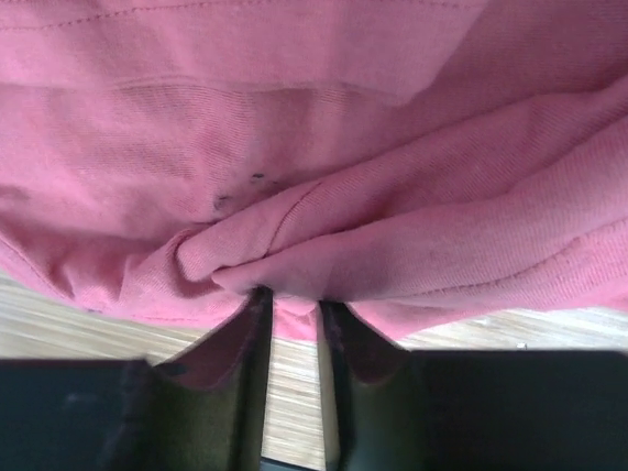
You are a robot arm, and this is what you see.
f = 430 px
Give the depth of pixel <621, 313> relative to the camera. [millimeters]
141 millimeters
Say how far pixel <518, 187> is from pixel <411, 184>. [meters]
0.024 meters
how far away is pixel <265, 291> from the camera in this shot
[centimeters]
12.9 centimeters
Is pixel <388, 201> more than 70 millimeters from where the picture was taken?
yes
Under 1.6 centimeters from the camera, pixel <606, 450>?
no
